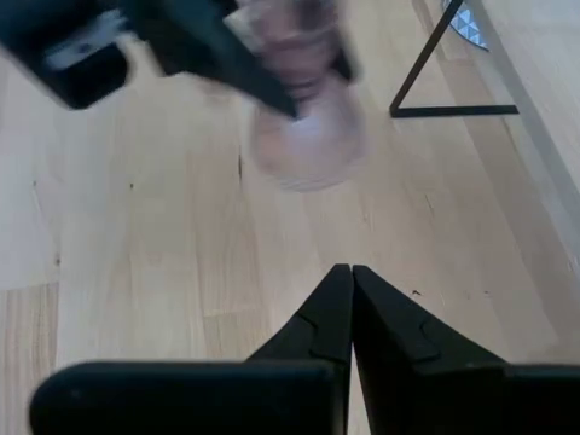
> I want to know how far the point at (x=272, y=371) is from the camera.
3.5 centimeters
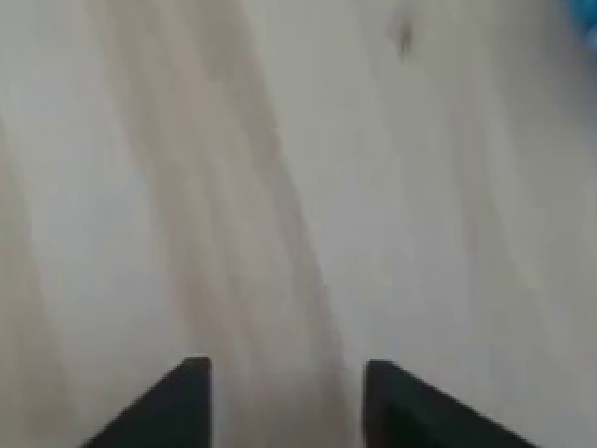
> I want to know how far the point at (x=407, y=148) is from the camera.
13.6 centimeters
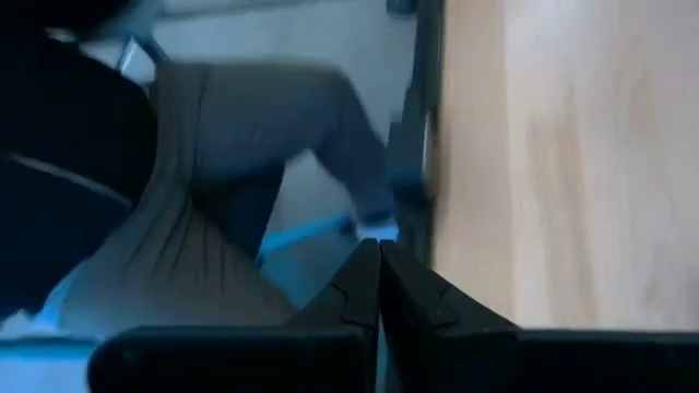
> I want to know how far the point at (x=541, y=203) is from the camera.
25.2 centimeters
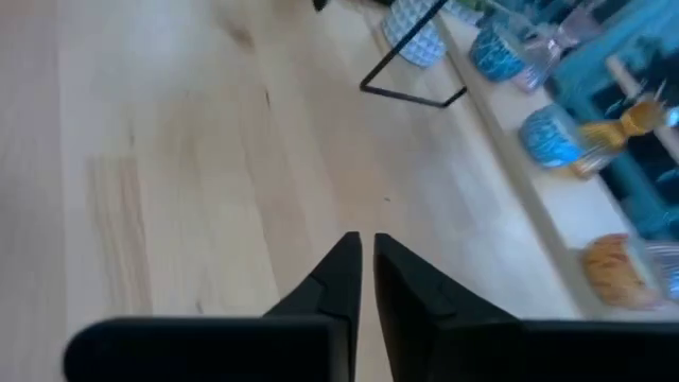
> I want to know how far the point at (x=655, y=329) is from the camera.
3.6 centimeters
